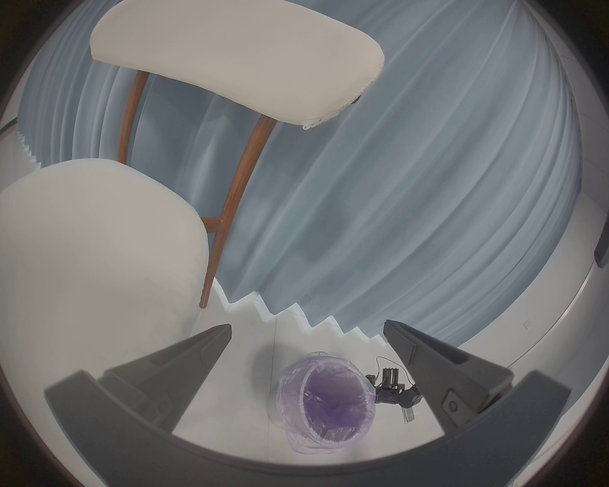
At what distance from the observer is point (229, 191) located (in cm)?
28.6

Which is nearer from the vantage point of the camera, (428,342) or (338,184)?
(428,342)

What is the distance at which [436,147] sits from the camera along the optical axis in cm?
34.8

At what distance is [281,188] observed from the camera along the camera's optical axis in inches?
14.55

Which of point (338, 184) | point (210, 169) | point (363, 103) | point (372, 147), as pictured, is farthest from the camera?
point (338, 184)

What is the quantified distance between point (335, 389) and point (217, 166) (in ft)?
2.22

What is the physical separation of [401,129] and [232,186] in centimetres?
40.2

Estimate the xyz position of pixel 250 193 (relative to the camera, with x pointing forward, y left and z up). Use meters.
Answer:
(0.430, 0.150, 0.139)

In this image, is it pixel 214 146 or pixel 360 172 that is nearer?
pixel 214 146

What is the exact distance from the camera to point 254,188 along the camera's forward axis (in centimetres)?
42.0

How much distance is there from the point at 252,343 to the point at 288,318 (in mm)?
217

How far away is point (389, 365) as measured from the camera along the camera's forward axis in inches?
31.50

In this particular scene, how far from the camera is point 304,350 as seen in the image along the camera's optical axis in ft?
2.05

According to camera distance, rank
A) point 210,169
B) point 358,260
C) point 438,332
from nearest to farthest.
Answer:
1. point 210,169
2. point 358,260
3. point 438,332

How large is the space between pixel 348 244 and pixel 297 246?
170mm

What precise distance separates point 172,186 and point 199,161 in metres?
0.17

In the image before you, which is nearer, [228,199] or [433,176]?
[228,199]

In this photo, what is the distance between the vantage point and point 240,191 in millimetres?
285

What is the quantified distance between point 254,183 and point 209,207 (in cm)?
13.5

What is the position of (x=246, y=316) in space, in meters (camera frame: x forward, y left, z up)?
(0.601, 0.230, -0.290)

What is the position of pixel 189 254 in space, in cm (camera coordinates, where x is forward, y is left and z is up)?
(17.4, 13.9, -1.3)

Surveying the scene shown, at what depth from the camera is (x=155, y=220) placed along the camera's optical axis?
166 millimetres

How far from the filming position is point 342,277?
61.0 centimetres
